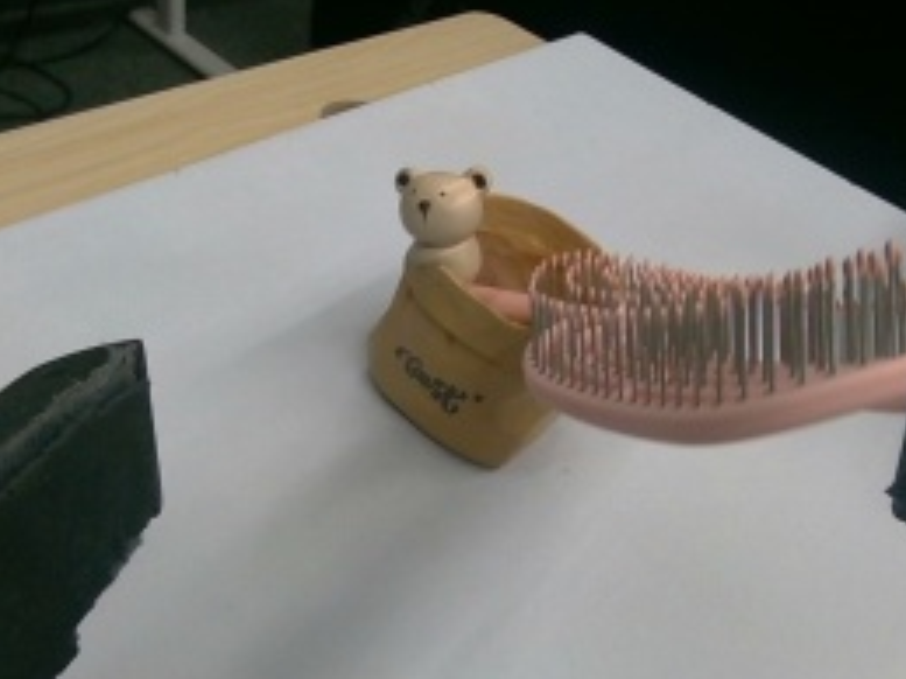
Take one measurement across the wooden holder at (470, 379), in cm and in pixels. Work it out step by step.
Actual span ~ 9.8 cm
Edge pixels: (440, 446), (496, 197)
Span in pixels = sqrt((496 - 440)**2 + (446 - 197)**2) = 255 px
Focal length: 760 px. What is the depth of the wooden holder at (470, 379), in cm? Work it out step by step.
Distance = focal length * actual span / span in pixels = 760 * 9.8 / 255 = 29.2 cm
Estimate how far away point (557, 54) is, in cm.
60.5
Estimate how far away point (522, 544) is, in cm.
27.8
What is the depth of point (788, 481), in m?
0.332
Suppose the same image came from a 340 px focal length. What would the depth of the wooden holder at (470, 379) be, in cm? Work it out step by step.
Distance = focal length * actual span / span in pixels = 340 * 9.8 / 255 = 13.1 cm
